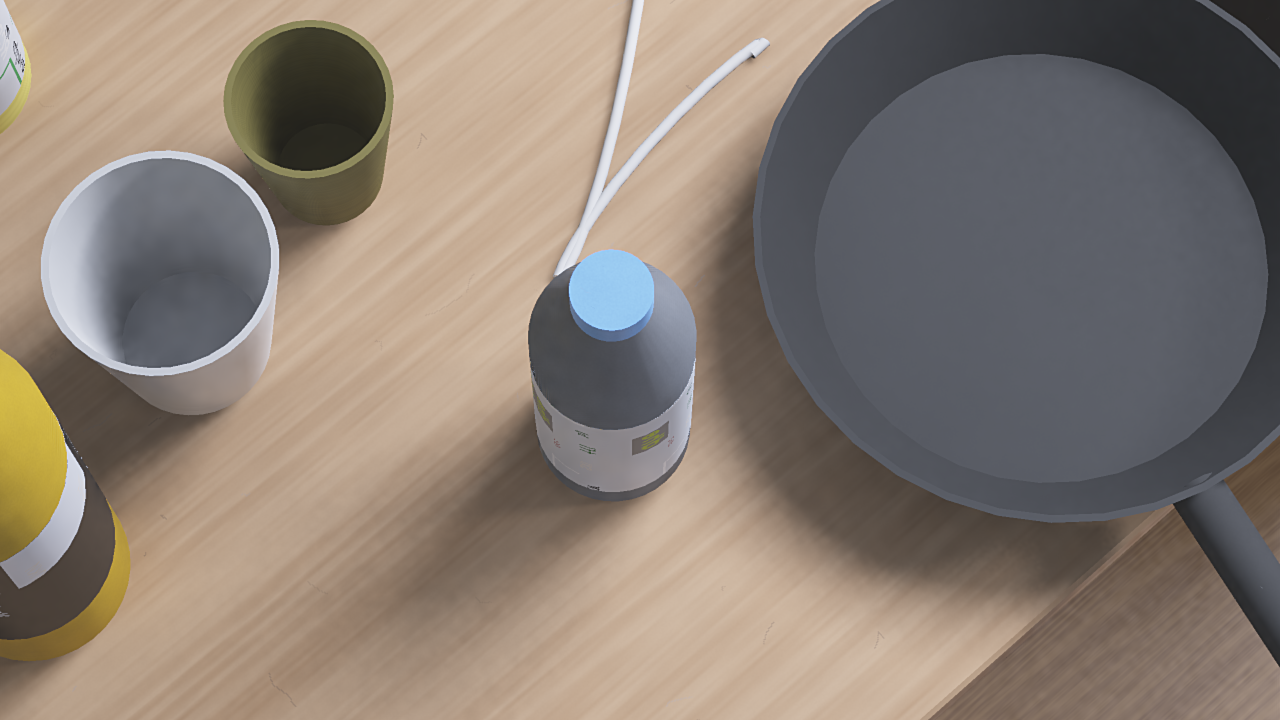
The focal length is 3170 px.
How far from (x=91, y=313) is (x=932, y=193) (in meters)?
0.346

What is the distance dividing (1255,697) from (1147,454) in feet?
2.321

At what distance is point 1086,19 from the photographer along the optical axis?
131.2 cm

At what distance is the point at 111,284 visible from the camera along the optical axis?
4.149 ft

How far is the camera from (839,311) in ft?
4.238

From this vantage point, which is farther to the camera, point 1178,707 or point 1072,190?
point 1178,707

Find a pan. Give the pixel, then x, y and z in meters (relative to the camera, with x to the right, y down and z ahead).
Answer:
(1040, 258), at (0.164, -0.042, 1.299)

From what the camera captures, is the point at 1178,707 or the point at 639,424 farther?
the point at 1178,707

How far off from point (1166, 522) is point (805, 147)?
755 mm

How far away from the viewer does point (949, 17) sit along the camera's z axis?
1.306 metres

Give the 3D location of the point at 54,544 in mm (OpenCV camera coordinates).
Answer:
(-210, 66, 1134)

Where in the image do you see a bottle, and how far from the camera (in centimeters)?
(612, 375), 114.0 centimeters

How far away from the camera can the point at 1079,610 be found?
1.955m

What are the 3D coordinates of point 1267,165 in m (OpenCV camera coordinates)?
(0.257, -0.080, 1.298)

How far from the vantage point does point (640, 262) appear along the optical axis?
111.7 centimetres

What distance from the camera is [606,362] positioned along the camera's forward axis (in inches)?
44.71

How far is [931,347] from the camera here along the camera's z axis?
1287mm

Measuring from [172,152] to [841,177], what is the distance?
0.919 ft

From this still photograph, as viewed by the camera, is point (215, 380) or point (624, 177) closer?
point (215, 380)
